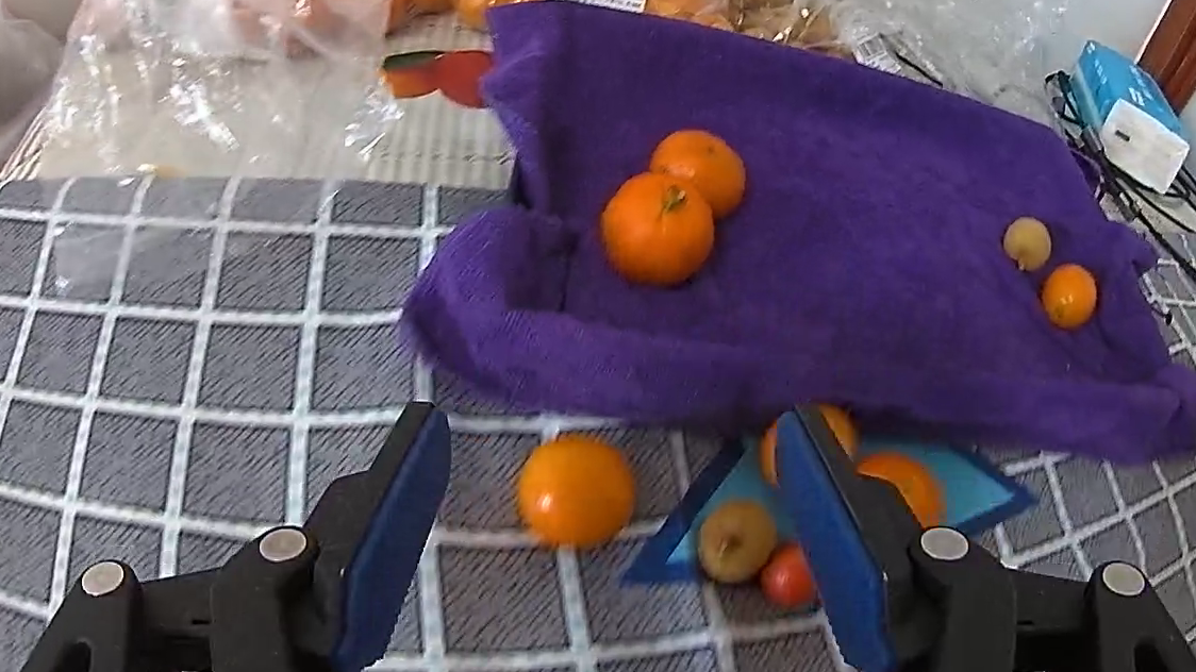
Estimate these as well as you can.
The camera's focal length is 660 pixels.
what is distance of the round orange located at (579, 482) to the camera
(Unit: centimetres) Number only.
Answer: 17.3
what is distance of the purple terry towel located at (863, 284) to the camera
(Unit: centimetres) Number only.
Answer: 27.4
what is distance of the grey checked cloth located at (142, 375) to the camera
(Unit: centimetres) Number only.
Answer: 18.4
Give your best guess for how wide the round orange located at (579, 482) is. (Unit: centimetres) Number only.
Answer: 3.3
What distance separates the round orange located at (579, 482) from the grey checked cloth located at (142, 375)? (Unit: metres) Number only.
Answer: 0.158
